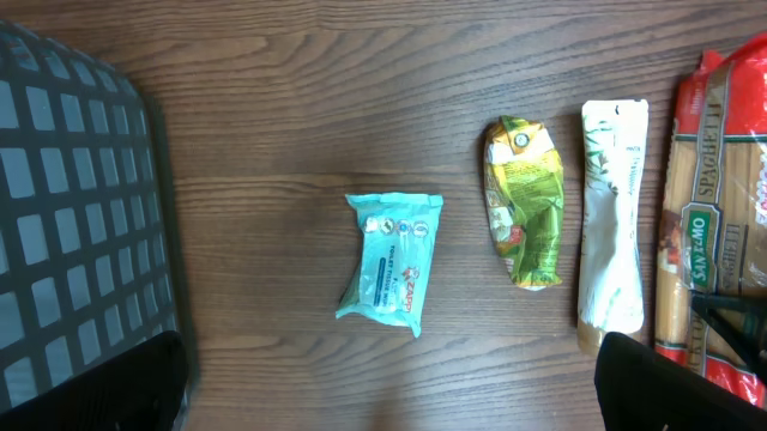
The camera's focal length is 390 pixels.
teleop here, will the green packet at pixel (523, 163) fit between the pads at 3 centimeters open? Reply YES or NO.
NO
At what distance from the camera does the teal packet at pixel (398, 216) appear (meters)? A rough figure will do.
0.34 meters, roughly.
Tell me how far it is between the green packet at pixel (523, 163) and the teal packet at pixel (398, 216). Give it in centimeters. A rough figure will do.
My estimate is 11 centimeters.
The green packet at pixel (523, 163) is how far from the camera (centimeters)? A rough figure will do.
The green packet at pixel (523, 163) sits about 29 centimeters away.
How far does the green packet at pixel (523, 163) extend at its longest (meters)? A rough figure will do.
Maybe 0.13 meters.
